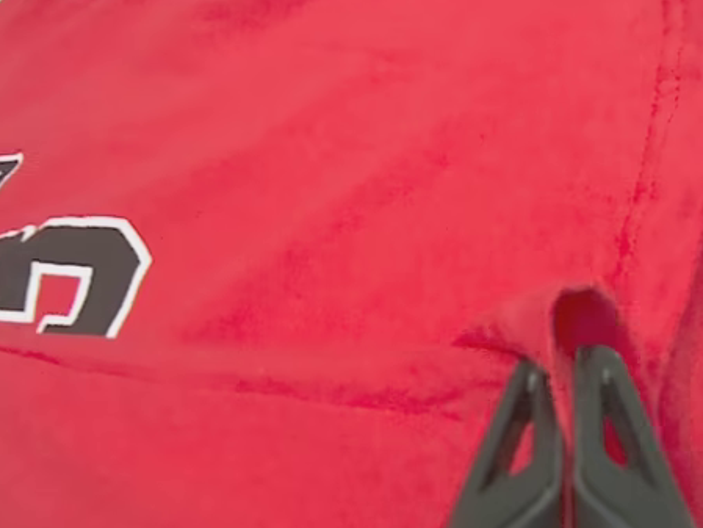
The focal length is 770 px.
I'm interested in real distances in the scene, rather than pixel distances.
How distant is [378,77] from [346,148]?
2.3 cm

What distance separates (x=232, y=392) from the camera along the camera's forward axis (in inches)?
6.40

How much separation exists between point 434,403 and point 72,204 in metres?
0.143

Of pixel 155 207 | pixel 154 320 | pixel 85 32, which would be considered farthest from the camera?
pixel 85 32

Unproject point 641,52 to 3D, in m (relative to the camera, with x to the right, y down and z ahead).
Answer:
(0.062, -0.046, 0.161)

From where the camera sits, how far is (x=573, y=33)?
175 millimetres

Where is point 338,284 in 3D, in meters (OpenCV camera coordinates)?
(-0.002, 0.004, 0.168)

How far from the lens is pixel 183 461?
16.0 centimetres

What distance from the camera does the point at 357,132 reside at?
19.2 centimetres

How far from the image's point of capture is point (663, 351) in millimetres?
118

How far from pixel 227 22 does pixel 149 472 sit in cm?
14.5

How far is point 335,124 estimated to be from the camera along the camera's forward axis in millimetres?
198

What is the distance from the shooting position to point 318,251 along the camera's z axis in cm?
17.5

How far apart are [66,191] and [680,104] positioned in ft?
0.573

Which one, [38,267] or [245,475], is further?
[38,267]

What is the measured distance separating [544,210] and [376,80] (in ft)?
0.222

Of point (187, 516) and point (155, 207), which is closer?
point (187, 516)

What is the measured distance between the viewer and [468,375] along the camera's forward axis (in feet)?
0.427

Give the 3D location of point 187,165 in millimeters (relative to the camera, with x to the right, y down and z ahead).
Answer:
(-41, -25, 219)

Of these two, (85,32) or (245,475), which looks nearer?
(245,475)

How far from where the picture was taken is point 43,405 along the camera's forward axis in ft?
0.622

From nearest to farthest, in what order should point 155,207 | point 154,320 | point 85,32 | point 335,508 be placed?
point 335,508, point 154,320, point 155,207, point 85,32

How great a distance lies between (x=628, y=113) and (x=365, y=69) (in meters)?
0.075
